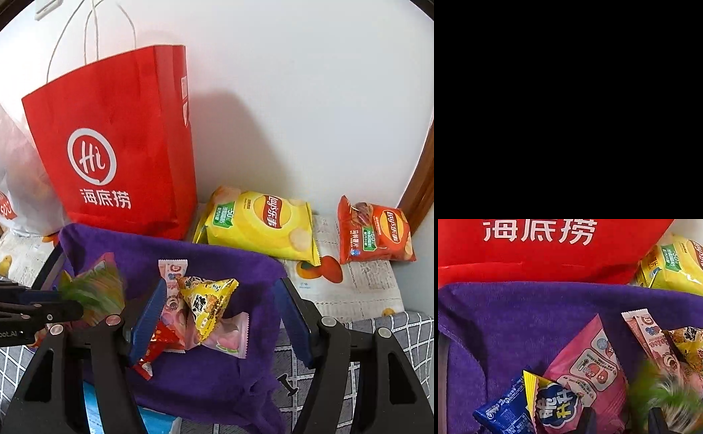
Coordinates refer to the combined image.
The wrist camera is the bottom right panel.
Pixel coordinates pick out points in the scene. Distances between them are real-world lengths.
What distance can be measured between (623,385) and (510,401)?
0.085 metres

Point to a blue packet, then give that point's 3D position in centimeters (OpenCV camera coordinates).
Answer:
[505,421], at (-5.1, 6.8, 15.2)

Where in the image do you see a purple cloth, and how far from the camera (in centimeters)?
(538,322), 22.4 centimeters

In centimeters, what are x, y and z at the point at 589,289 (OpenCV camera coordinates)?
(1.8, -3.8, 22.4)

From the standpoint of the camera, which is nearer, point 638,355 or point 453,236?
point 453,236

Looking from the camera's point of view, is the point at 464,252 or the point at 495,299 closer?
the point at 464,252

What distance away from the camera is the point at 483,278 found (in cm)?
21.0

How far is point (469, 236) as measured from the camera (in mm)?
169

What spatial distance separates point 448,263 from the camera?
188mm

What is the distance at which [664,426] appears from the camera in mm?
83

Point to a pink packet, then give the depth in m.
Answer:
(589, 365), 0.142 m

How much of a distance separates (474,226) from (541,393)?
0.142 meters

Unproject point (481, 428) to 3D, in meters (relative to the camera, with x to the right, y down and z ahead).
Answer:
(-0.077, 0.078, 0.160)

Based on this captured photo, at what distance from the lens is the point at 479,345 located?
202 millimetres

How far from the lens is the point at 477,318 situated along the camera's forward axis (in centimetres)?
21.1

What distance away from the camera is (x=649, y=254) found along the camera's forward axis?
10.46 inches

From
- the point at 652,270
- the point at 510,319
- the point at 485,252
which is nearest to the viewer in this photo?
the point at 485,252

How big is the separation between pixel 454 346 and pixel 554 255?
0.123m

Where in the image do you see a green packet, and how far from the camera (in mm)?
(669,399), 157 mm

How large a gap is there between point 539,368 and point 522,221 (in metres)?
0.129

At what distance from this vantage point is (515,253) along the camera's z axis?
0.637 ft

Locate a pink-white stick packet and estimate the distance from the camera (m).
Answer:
[648, 337], 0.215 m
